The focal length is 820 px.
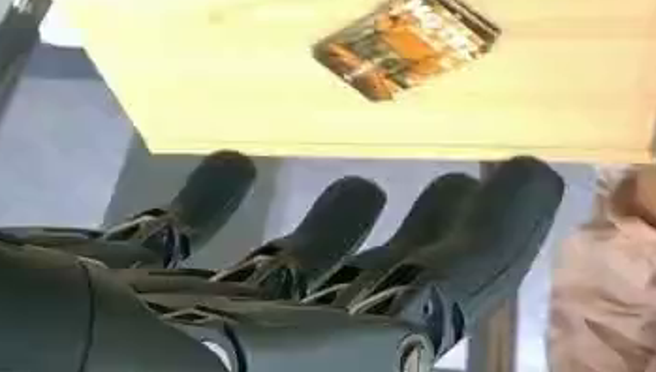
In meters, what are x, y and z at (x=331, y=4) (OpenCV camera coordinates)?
(0.002, -0.096, 0.423)

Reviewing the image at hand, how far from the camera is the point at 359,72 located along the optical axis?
0.464 m

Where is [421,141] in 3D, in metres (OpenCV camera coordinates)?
(0.061, -0.029, 0.526)

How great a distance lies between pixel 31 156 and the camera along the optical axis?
2.350 metres

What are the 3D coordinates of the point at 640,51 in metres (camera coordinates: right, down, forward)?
(0.164, -0.071, 0.417)

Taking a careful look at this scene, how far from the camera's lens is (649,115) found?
0.468m

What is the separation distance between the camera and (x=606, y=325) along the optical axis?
0.733 meters

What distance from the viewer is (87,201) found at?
8.361 feet

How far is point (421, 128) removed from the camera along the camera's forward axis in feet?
1.675

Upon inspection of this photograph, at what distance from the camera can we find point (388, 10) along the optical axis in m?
0.414

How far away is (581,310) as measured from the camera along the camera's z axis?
74.6 centimetres

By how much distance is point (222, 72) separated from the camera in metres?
0.493
